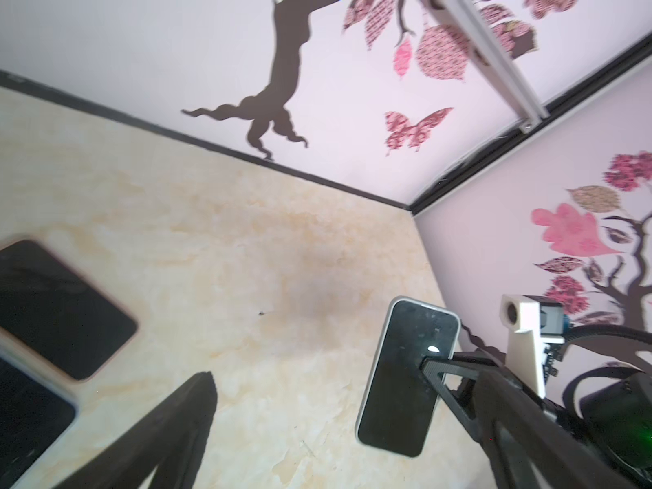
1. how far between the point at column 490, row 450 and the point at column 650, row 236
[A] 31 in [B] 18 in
A
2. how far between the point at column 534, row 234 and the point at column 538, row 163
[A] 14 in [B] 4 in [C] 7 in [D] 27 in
C
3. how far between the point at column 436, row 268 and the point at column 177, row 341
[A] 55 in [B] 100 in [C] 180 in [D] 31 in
D
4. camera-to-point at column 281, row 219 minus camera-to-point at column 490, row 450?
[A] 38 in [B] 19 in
B
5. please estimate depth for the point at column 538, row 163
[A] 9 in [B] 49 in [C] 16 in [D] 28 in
D
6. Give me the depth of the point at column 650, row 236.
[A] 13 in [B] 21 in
B
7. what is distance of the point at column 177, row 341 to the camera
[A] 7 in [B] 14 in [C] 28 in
B
